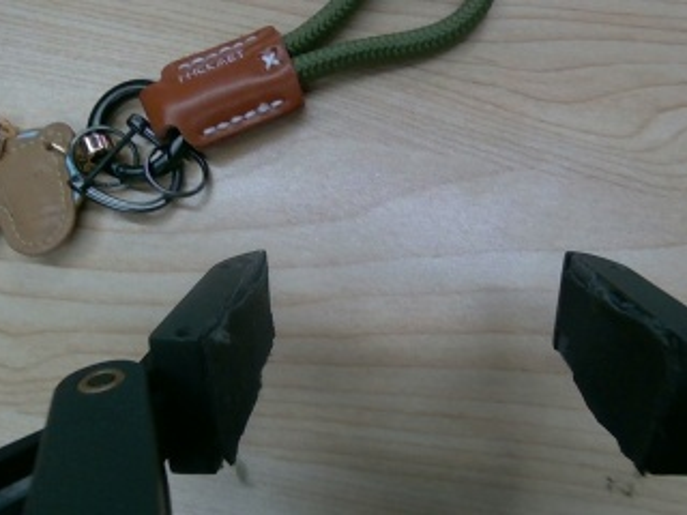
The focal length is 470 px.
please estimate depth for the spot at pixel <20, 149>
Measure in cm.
I'd estimate 12.7 centimeters.
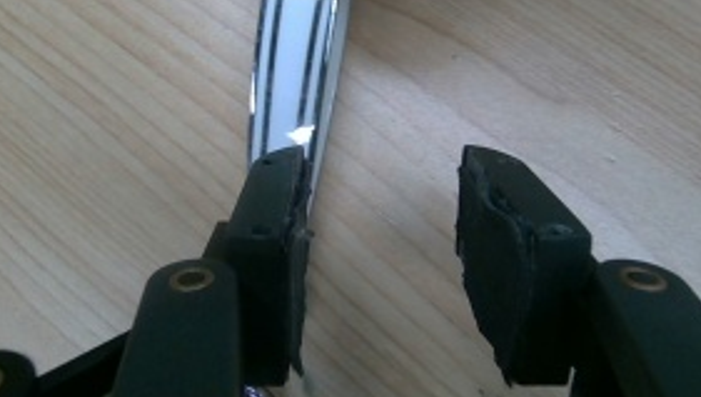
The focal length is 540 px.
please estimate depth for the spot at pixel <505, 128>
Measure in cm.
I'd estimate 13.1 centimeters.
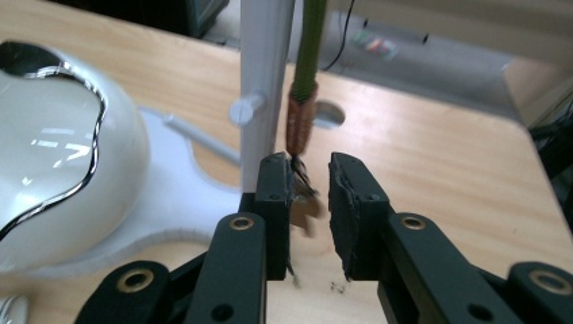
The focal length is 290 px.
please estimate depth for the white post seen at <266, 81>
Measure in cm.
I'd estimate 12.4 centimeters.
